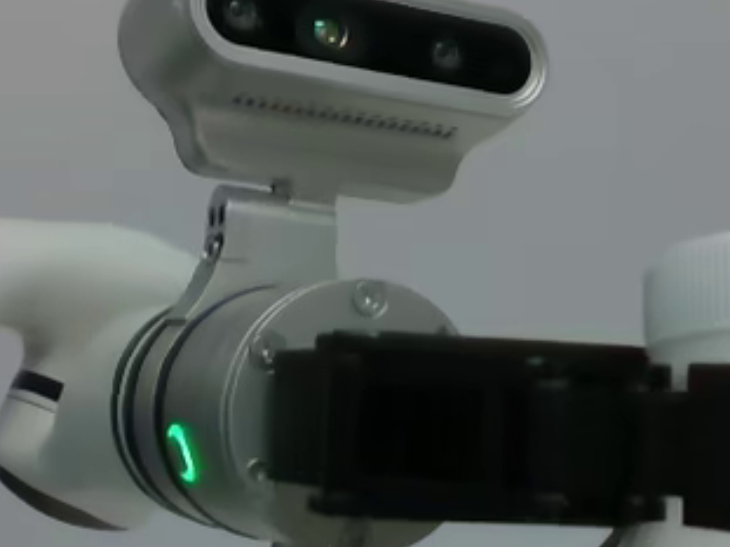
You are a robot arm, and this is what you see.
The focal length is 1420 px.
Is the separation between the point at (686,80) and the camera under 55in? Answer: yes
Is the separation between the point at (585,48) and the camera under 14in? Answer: no
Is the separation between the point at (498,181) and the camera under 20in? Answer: no
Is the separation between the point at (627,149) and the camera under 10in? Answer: no
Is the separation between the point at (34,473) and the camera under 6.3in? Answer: no
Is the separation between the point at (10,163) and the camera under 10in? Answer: no
